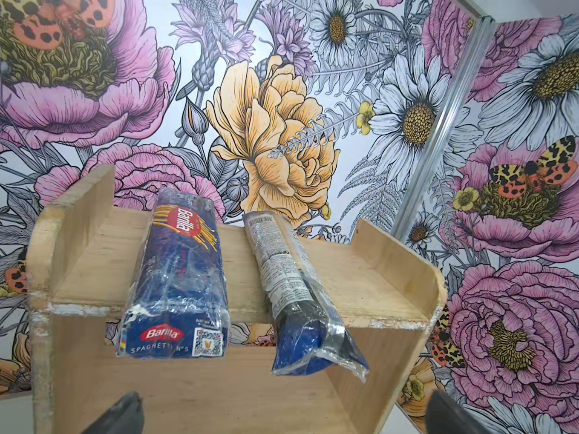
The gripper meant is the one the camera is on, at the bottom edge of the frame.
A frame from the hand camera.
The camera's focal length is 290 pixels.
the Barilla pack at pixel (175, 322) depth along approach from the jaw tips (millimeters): 81
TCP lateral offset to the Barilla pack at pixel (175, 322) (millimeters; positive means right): -68
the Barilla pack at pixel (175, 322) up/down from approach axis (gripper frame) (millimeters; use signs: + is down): 33
